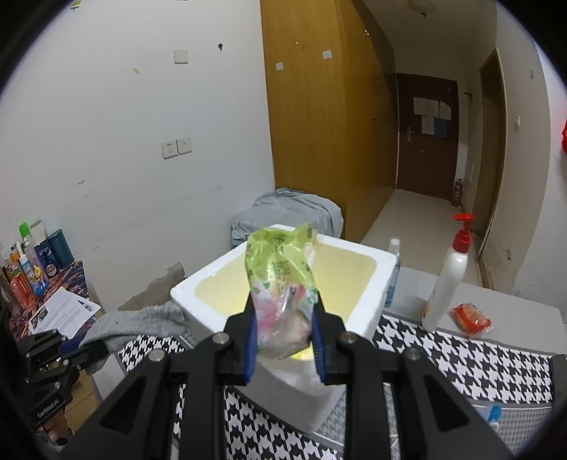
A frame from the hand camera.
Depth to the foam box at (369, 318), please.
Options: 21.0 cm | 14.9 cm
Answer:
14.9 cm
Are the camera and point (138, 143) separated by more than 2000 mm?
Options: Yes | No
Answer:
No
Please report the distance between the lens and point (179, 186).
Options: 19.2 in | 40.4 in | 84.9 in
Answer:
40.4 in
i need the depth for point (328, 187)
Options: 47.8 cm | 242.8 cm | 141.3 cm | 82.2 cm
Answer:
141.3 cm
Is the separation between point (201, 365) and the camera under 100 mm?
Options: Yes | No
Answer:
Yes
